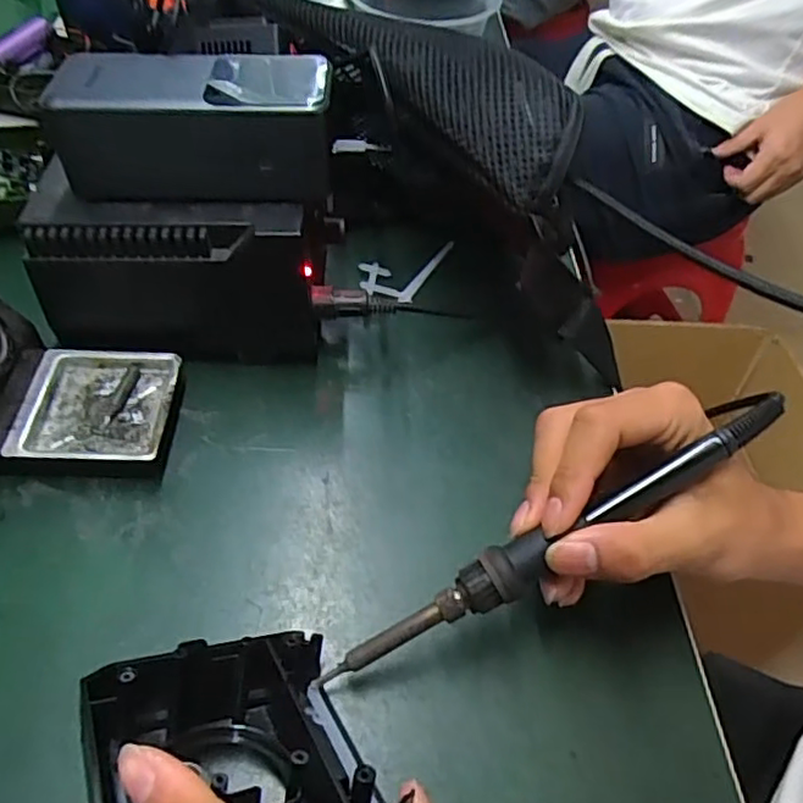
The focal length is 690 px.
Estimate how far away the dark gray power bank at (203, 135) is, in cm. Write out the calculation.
Edges: (41, 124), (327, 128)
Actual size ≈ 13.9 cm
Apparent size = sqrt((327 - 41)^2 + (128 - 124)^2) = 286 px
Distance from the camera = focal length * actual size / apparent size = 690 * 13.9 / 286 = 33.5 cm
